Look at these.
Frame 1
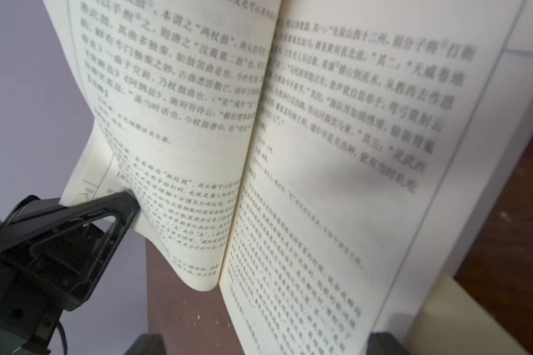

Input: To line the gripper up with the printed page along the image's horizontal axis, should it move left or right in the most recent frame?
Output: left
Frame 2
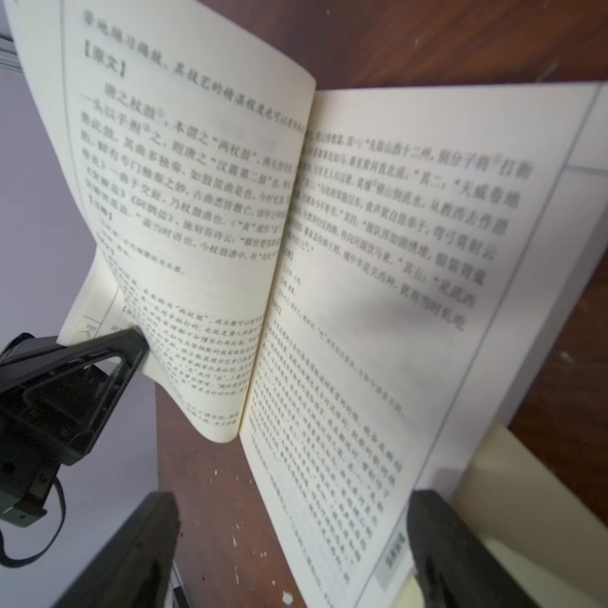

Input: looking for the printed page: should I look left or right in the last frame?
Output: left
